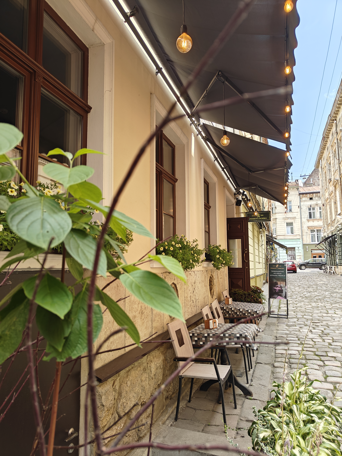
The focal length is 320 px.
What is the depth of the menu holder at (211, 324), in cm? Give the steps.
Edges: (204, 323), (218, 323)
Real size ≈ 17.3 cm
Apparent size = 218 - 204 = 14 px
Distance = focal length * real size / apparent size = 320 * 17.3 / 14 = 395.4 cm
